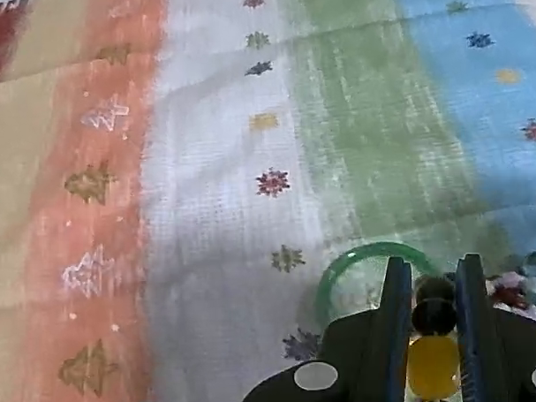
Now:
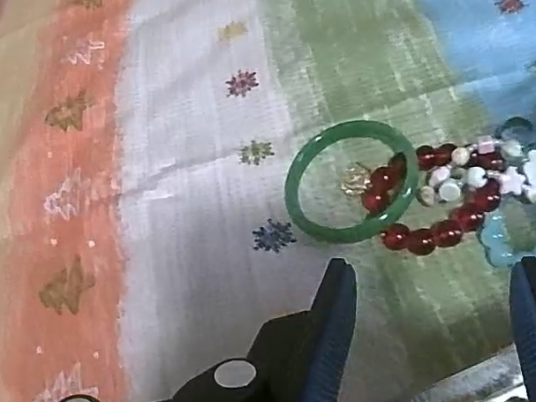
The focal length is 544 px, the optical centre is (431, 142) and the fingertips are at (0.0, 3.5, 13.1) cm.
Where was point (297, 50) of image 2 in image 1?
[329, 155]
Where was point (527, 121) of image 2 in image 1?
out of view
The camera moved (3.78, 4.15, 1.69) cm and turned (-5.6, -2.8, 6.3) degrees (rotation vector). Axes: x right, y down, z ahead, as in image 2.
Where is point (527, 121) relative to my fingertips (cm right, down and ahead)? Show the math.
In image 1: out of view, so can't triangulate
Depth ≈ 31.1 cm
Right of the camera = (x - centre x) · depth / focal length = (527 - 431) · 31.1 / 544 = 5.5 cm
Down from the camera = (y - centre y) · depth / focal length = (121 - 142) · 31.1 / 544 = -1.2 cm
Offset = (right, down, depth) - fingertips = (5.5, -1.2, 31.1) - (0.0, 3.5, 13.1) = (5.5, -4.7, 18.0) cm
Between the fingers? no
